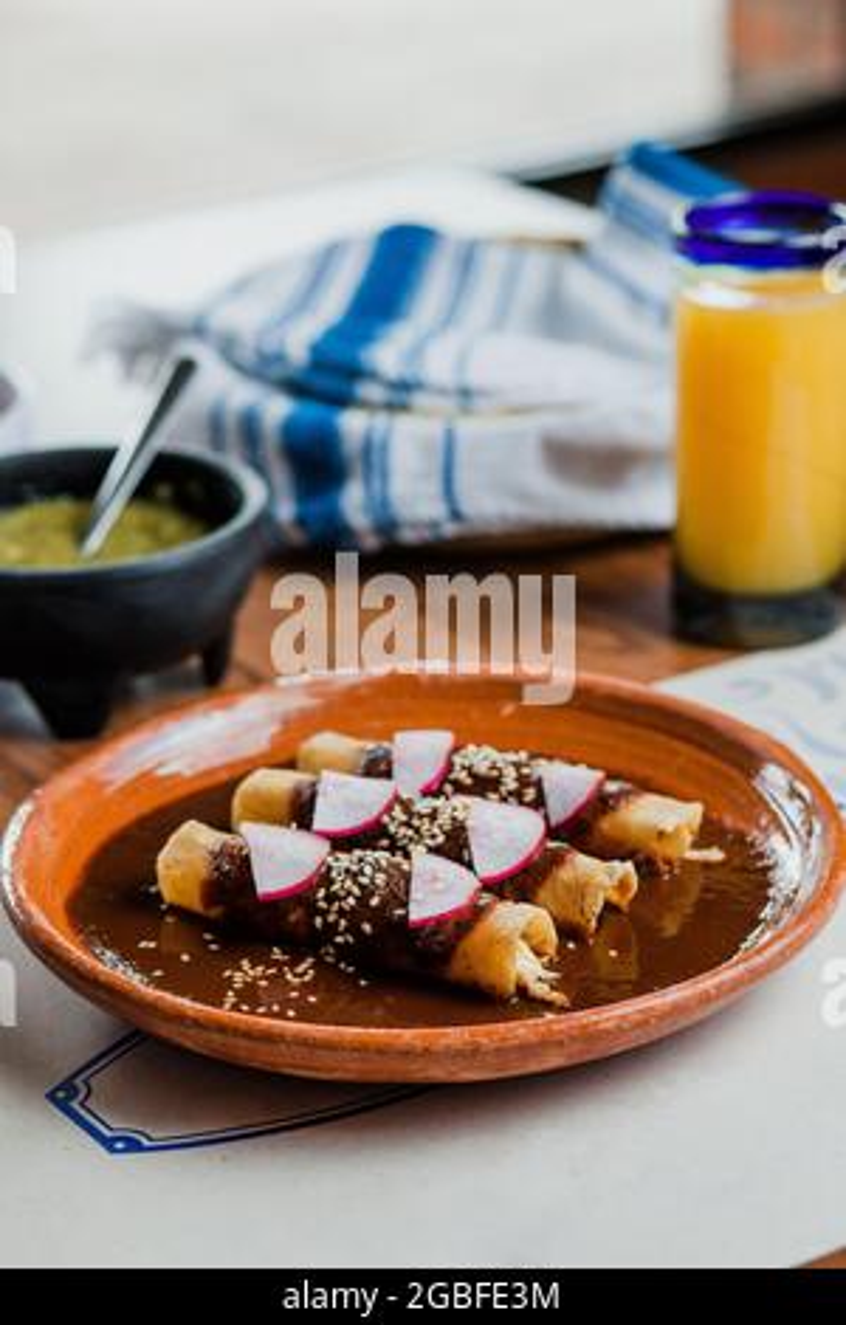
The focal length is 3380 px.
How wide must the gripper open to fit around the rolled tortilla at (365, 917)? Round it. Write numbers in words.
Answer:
Four centimetres.
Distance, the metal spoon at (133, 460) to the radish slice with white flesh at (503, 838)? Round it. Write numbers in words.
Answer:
Thirty-four centimetres.
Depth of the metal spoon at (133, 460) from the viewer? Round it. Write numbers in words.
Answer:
One hundred thirty-five centimetres.
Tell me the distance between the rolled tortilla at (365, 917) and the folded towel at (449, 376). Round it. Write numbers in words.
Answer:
Forty-six centimetres.
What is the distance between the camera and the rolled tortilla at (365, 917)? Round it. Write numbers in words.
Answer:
One hundred four centimetres.
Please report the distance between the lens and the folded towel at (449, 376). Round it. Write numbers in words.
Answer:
One hundred forty-six centimetres.
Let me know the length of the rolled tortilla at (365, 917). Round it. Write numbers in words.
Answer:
Thirteen centimetres.
